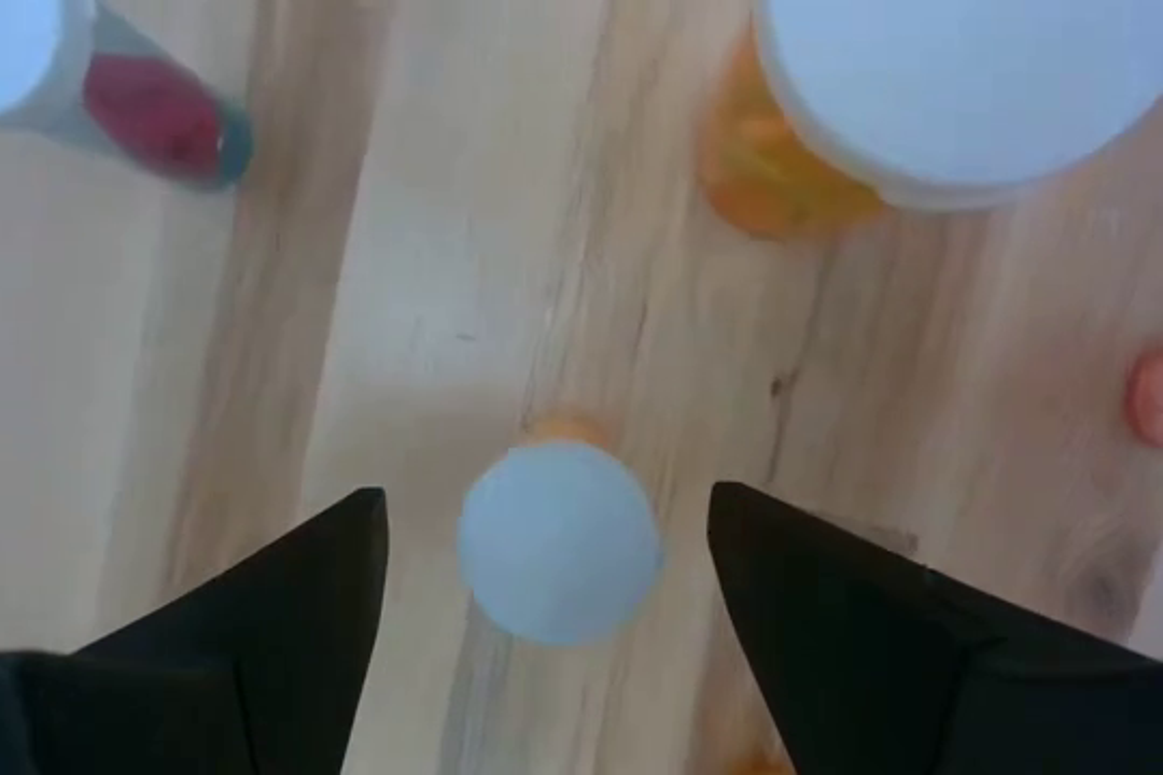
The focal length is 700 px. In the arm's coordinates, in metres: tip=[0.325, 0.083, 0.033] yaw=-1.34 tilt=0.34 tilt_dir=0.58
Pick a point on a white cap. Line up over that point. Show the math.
White cap: at (563, 537)
Spot straight below the gripper: (544, 516)
Gap right in the picture ≈ 0.002 m
Gap up in the picture ≈ 0.001 m
Picture right, in the arm's axes = (cos(yaw), sin(yaw)) = (cos(-1.34), sin(-1.34)) = (0.229, -0.973)
Picture up, in the arm's axes = (-sin(yaw), cos(yaw)) = (0.973, 0.229)
Move = gap right × picture right + gap up × picture up = 0.002 × (0.229, -0.973) + 0.001 × (0.973, 0.229) = (0.001, -0.002) m
New position = tip + move = (0.325, 0.083) + (0.001, -0.002) = (0.326, 0.081) m
Length of the move = √(0.001² + (-0.002)²) = 0.002 m
Lined up before the move (within 0.02 m)? 0.002 < 0.02, so yes
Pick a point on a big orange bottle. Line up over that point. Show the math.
Big orange bottle: at (925, 87)
Spot straight below the gripper: (544, 516)
Gap right in the picture ≈ 0.043 m
Gap up in the picture ≈ 0.055 m
Picture right, in the arm's axes = (cos(yaw), sin(yaw)) = (cos(-1.34), sin(-1.34)) = (0.229, -0.973)
Picture up, in the arm's axes = (-sin(yaw), cos(yaw)) = (0.973, 0.229)
Move = gap right × picture right + gap up × picture up = 0.043 × (0.229, -0.973) + 0.055 × (0.973, 0.229) = (0.063, -0.029) m
New position = tip + move = (0.325, 0.083) + (0.063, -0.029) = (0.388, 0.054) m
Length of the move = √(0.063² + (-0.029)²) = 0.069 m
Lined up before the move (within 0.02 m)? 0.069 ≥ 0.02, so no
